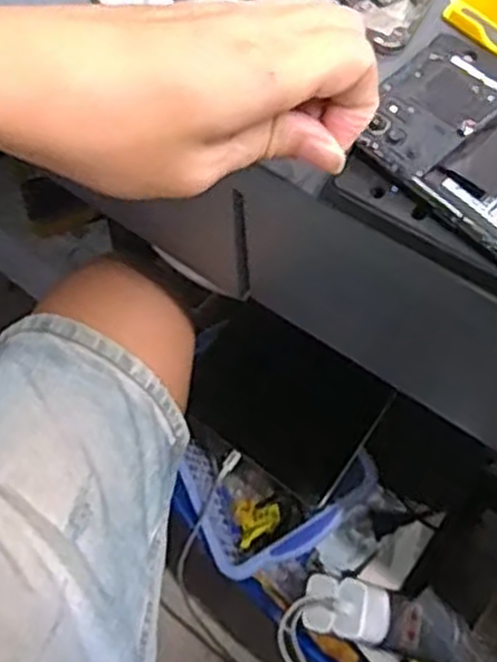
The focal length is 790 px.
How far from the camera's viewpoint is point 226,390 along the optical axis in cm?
82.4

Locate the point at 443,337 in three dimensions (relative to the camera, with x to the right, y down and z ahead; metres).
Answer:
(0.190, 0.004, 0.781)

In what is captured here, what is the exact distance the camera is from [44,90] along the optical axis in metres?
0.262

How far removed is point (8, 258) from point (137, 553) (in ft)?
2.363

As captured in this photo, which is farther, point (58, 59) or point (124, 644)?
point (124, 644)

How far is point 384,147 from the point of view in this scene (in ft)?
1.084

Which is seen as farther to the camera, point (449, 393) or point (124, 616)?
point (449, 393)

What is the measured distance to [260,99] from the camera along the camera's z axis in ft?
0.876

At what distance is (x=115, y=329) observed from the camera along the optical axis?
1.853ft

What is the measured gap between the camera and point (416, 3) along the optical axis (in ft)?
1.297

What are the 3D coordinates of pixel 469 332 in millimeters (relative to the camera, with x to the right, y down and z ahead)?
(213, -2, 769)

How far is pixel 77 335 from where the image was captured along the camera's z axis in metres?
0.535

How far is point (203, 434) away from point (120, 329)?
0.282 m

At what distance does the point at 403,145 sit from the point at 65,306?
31.0 centimetres

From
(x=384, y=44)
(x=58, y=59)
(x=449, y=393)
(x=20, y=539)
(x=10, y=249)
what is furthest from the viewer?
(x=10, y=249)

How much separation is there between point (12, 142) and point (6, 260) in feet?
3.069

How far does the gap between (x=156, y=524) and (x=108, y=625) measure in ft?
0.234

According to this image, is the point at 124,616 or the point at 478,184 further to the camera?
the point at 124,616

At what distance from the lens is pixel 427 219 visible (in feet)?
1.065

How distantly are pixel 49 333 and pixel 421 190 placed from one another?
0.304 meters

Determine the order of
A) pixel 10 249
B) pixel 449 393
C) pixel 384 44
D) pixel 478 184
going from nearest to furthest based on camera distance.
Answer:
pixel 478 184 < pixel 384 44 < pixel 449 393 < pixel 10 249

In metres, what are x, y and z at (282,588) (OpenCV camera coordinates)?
(0.032, 0.231, 0.796)

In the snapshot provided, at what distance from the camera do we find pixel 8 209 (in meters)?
1.147
